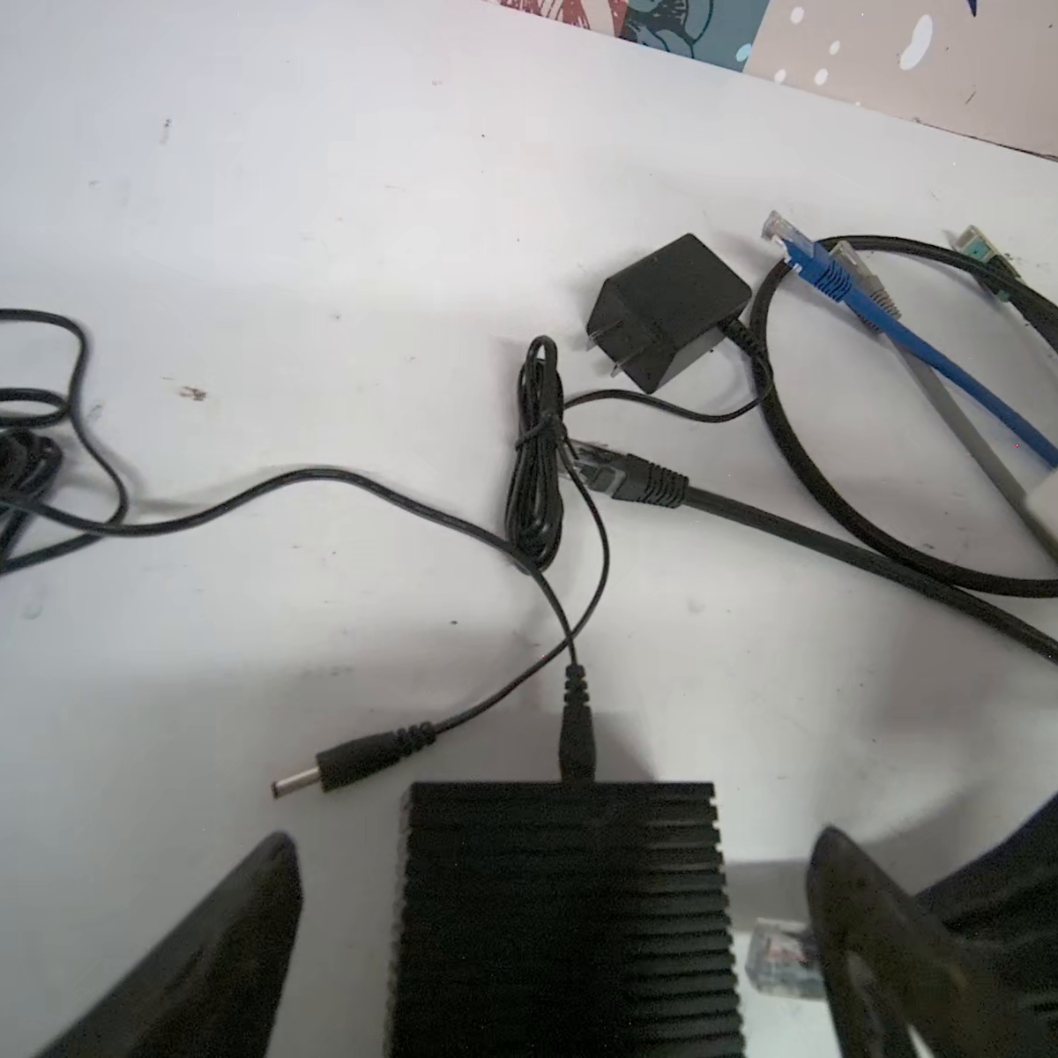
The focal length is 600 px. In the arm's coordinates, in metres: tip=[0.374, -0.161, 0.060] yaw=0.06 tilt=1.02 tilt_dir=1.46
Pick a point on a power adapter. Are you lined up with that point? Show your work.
Power adapter: at (668, 302)
Spot straight below the gripper: (512, 866)
Error right in the image ≈ 0.051 m
Error up in the image ≈ 0.157 m
Image right, in the arm's axes = (cos(yaw), sin(yaw)) = (cos(0.06), sin(0.06)) = (0.998, 0.060)
Image up, in the arm's axes = (-sin(yaw), cos(yaw)) = (-0.060, 0.998)
Move = error right × image right + error up × image up = 0.051 × (0.998, 0.060) + 0.157 × (-0.060, 0.998) = (0.041, 0.160) m
Target = tip + move = (0.374, -0.161) + (0.041, 0.160) = (0.415, -0.001) m
Length of the move = √(0.041² + 0.160²) = 0.165 m
Lined up (within 0.02 m)? 0.165 ≥ 0.02, so no
